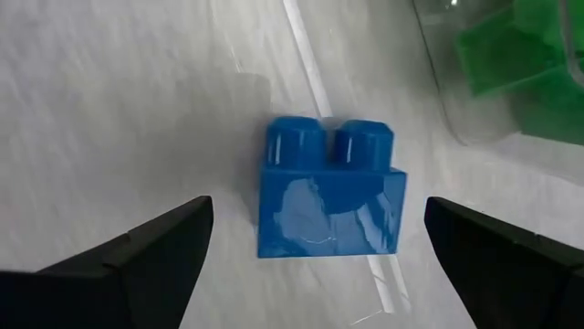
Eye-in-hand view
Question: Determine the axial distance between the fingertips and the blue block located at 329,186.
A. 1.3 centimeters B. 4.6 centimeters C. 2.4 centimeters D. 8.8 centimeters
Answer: C

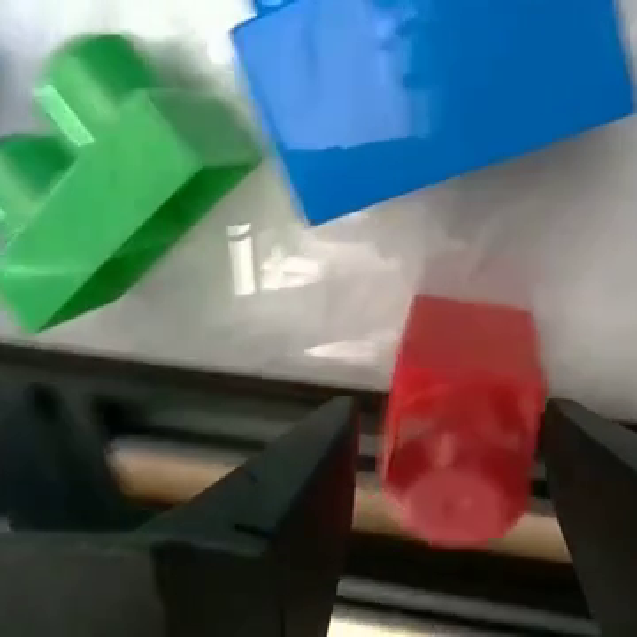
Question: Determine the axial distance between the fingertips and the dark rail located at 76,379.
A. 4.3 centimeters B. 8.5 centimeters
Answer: A

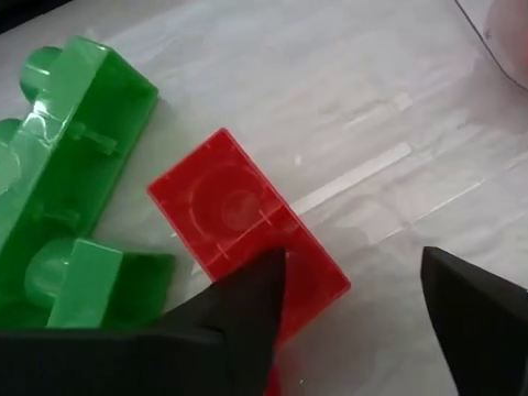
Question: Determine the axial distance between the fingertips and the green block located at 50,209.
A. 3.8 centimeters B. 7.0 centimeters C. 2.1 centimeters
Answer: C

